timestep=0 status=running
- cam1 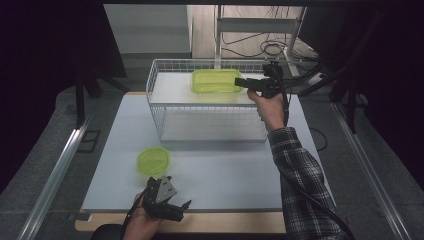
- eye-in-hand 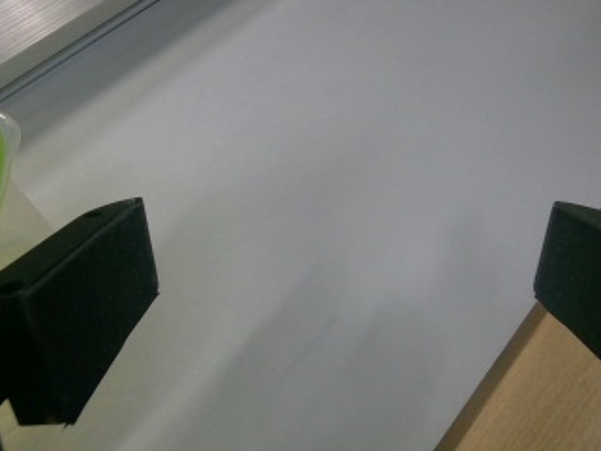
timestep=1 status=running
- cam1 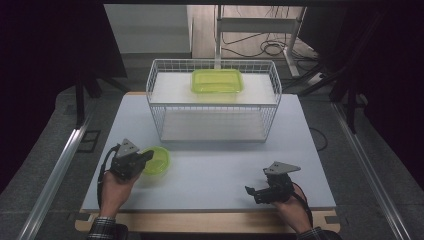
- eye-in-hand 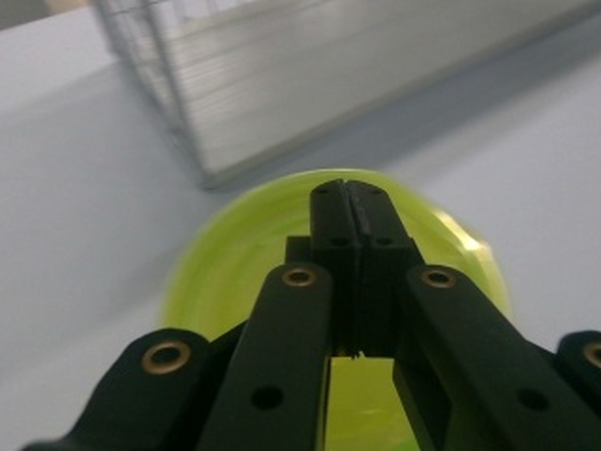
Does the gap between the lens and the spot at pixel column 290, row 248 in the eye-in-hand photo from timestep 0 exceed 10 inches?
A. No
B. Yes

A. No

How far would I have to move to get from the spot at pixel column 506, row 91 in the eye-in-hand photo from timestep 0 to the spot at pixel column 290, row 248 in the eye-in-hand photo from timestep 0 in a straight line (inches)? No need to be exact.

5 inches

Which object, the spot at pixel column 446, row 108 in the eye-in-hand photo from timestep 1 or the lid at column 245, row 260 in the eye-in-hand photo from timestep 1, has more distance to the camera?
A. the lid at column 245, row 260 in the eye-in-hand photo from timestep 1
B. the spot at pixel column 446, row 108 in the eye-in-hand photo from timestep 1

B. the spot at pixel column 446, row 108 in the eye-in-hand photo from timestep 1

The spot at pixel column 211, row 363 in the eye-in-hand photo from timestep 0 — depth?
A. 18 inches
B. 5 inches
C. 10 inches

B. 5 inches

